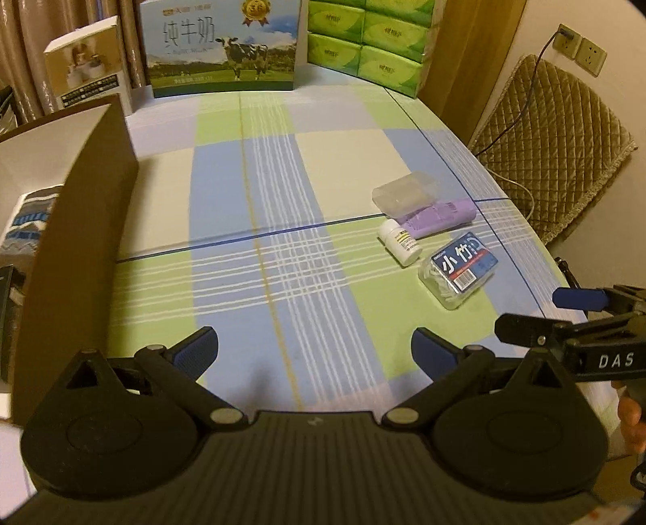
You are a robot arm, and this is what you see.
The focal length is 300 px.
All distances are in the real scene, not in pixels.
the spot at x=387, y=364 distance from the spot at x=345, y=279	9.1 centimeters
the spot at x=270, y=133 distance from the spot at x=309, y=233	19.0 centimeters
the spot at x=149, y=267 distance from the spot at x=127, y=264	2.8 centimeters
camera range to the spot at x=149, y=267	27.0 centimeters
viewer distance to the spot at x=270, y=133	40.9 centimeters
camera depth of the spot at x=387, y=364	24.1 centimeters
the spot at x=528, y=289 camera distance	30.2 centimeters
